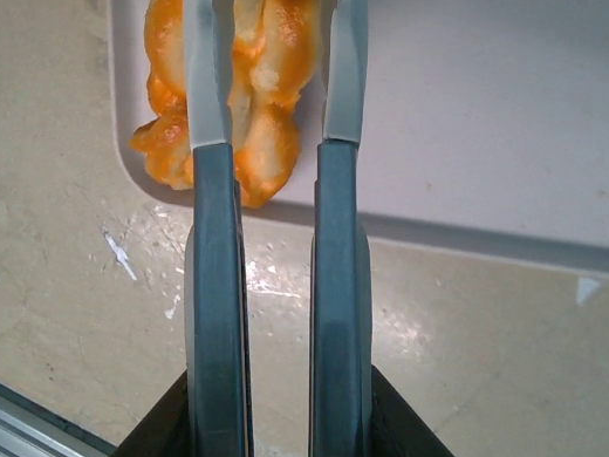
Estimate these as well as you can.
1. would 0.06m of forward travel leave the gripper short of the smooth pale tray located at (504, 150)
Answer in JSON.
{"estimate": true}
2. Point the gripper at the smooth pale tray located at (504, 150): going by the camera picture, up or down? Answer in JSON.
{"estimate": "up"}
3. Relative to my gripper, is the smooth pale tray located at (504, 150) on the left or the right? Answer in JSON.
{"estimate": "right"}
